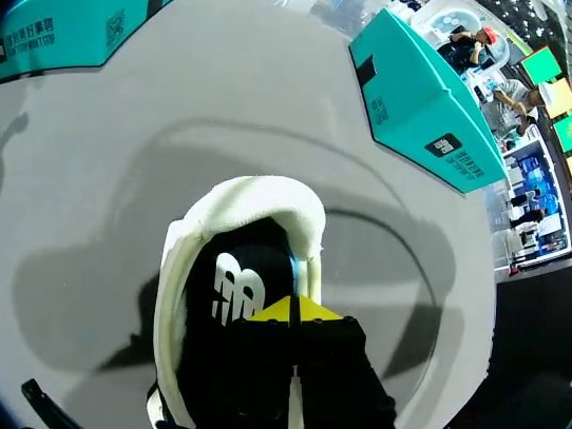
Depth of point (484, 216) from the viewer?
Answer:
~51.1 cm
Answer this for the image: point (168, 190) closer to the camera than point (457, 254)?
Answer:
yes
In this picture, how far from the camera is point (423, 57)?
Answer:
~20.8 cm
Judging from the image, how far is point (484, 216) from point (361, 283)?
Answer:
~63.0 cm
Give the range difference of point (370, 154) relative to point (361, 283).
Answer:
~6.6 cm
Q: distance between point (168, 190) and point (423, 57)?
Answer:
~35.1 cm
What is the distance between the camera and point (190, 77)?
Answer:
~20.8 cm
